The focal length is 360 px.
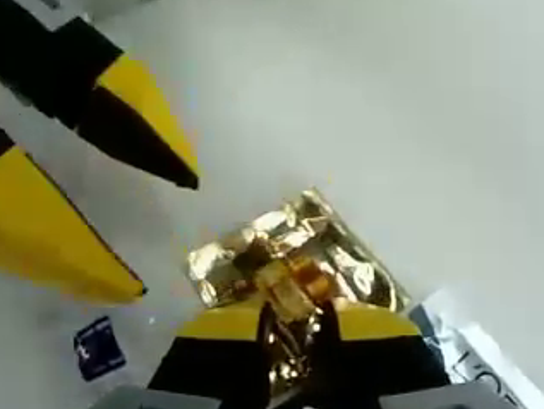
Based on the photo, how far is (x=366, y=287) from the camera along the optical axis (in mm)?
131

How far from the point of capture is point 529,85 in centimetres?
18.4

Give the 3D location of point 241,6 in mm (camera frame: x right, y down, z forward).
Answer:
(-27, -157, 259)

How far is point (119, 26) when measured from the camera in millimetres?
262

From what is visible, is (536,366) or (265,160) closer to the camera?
(536,366)

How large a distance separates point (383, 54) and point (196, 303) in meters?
0.182

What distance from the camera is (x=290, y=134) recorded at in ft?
0.583

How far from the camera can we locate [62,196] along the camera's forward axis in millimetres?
72

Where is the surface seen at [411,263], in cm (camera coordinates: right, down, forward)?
(5.4, 2.5, 13.5)

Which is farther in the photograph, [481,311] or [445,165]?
[445,165]

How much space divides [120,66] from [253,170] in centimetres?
8.0

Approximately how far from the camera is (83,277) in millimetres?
72

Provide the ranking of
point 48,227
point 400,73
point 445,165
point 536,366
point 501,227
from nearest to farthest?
point 48,227 → point 536,366 → point 501,227 → point 445,165 → point 400,73

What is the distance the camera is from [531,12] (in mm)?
238

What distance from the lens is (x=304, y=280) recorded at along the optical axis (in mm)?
135

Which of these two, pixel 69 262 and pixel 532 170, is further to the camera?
pixel 532 170

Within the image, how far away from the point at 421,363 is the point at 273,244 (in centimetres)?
8.2

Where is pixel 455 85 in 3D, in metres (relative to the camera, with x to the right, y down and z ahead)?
(0.110, -0.069, 0.189)

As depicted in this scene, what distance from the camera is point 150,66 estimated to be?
22.3 cm

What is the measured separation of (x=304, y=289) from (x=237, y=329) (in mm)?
45

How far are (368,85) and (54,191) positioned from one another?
0.570 ft

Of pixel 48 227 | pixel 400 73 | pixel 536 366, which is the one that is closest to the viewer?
pixel 48 227

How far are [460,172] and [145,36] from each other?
238 millimetres
